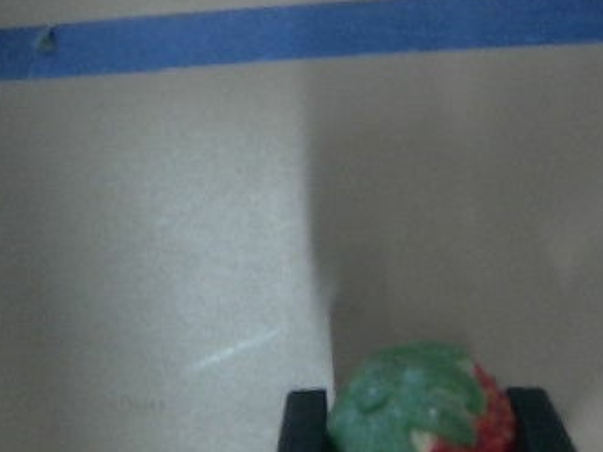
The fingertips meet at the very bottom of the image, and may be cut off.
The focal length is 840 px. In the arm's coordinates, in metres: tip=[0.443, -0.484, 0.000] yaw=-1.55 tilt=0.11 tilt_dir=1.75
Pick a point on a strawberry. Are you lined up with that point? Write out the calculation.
Strawberry: at (420, 425)
Spot straight below the gripper: (416, 441)
Gap right in the image ≈ 0.002 m
Gap up in the image ≈ 0.016 m
Image right, in the arm's axes = (cos(yaw), sin(yaw)) = (cos(-1.55), sin(-1.55)) = (0.021, -1.000)
Image up, in the arm's axes = (-sin(yaw), cos(yaw)) = (1.000, 0.021)
Move = gap right × image right + gap up × image up = 0.002 × (0.021, -1.000) + 0.016 × (1.000, 0.021) = (0.016, -0.002) m
Target = tip + move = (0.443, -0.484) + (0.016, -0.002) = (0.459, -0.486) m
Distance to move = √(0.016² + (-0.002)²) = 0.016 m
Lined up (within 0.02 m)? 0.016 < 0.02, so yes
